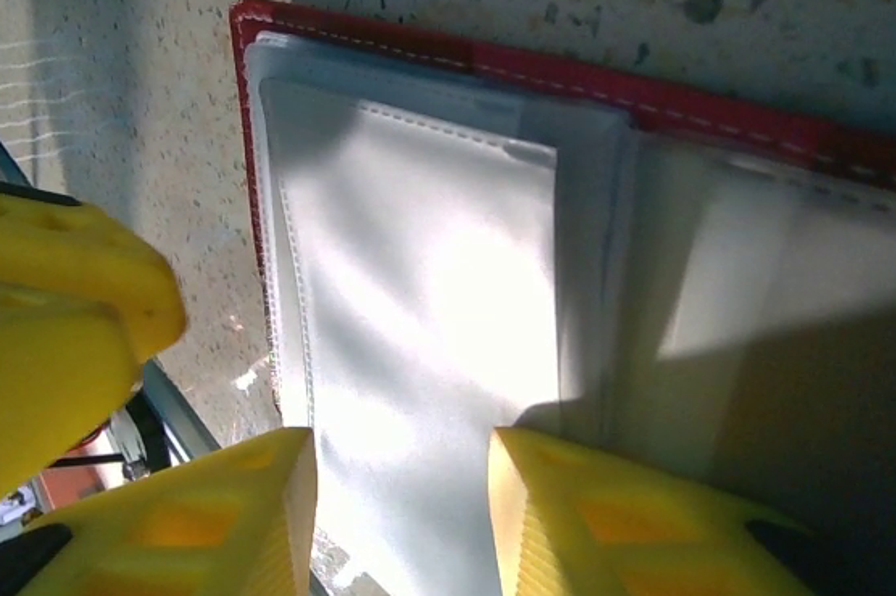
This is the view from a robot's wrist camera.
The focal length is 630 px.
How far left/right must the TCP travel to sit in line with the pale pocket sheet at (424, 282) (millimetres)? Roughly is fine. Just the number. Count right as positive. 3
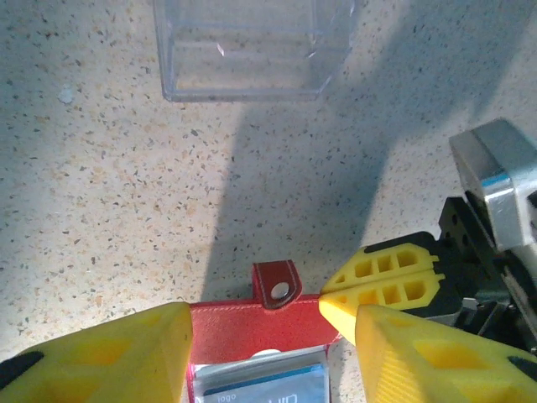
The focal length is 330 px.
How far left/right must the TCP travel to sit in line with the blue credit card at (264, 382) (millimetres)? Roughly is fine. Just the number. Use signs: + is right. -5
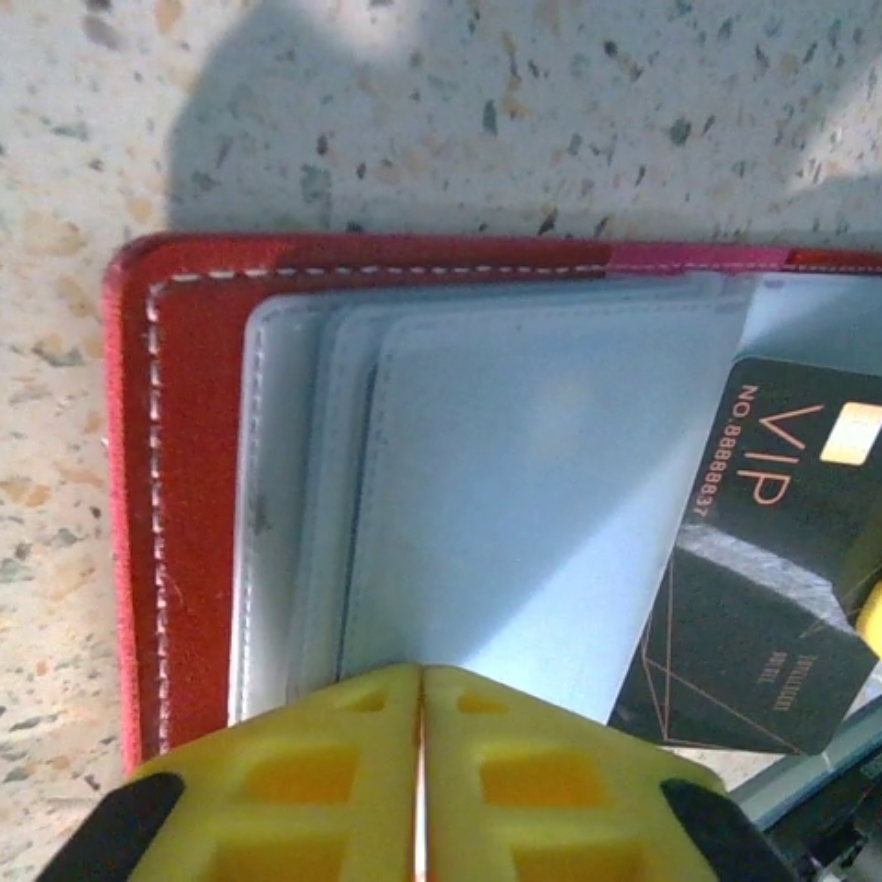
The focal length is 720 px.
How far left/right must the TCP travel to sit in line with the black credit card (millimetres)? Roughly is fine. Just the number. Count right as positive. 67
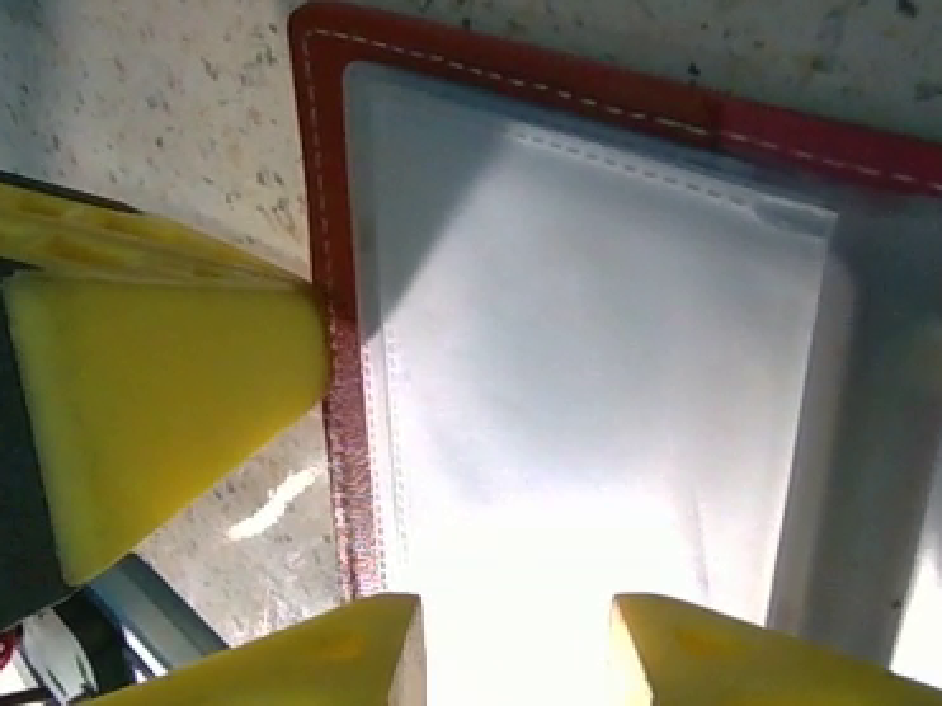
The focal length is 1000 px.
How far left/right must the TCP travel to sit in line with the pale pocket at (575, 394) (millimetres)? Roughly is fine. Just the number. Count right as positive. 7
